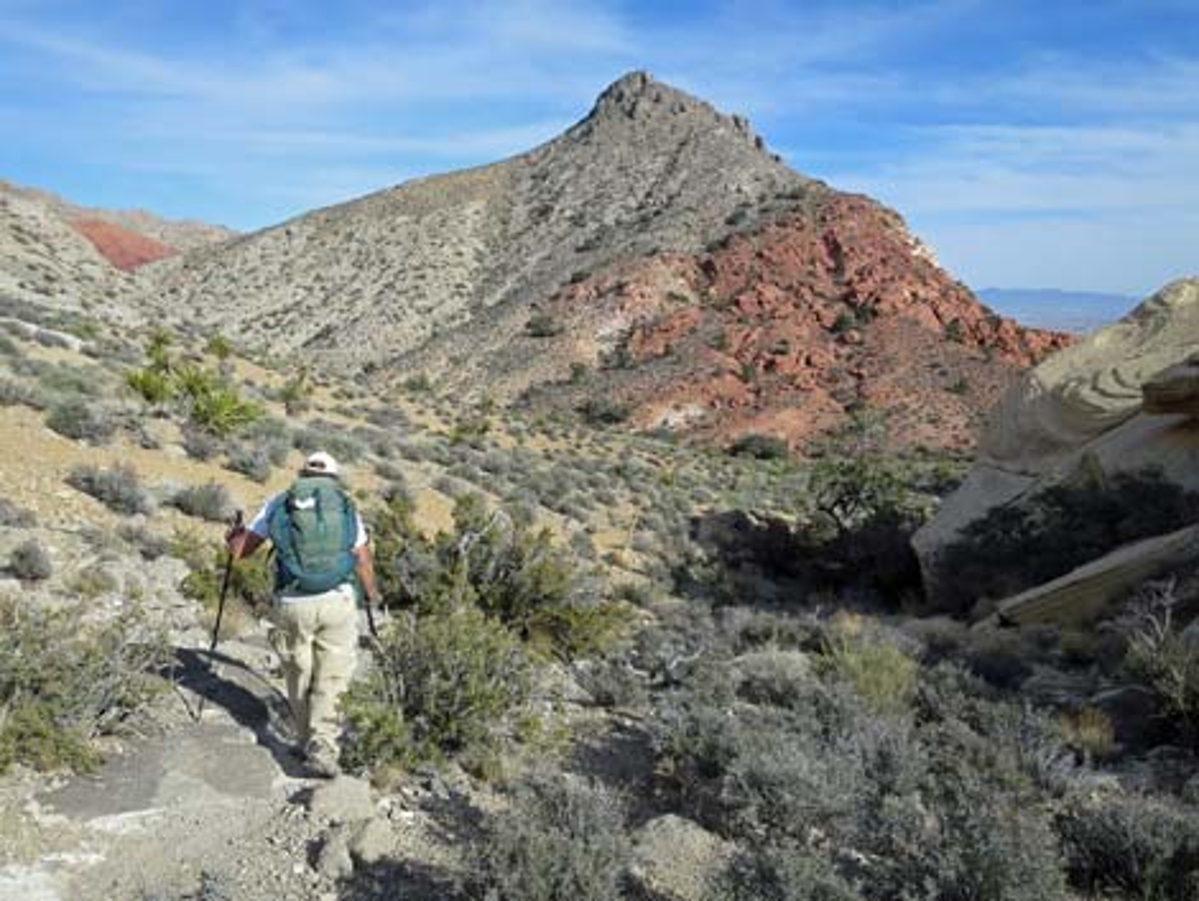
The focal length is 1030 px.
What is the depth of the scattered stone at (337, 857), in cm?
447.3
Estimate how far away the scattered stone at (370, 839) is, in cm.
461.3
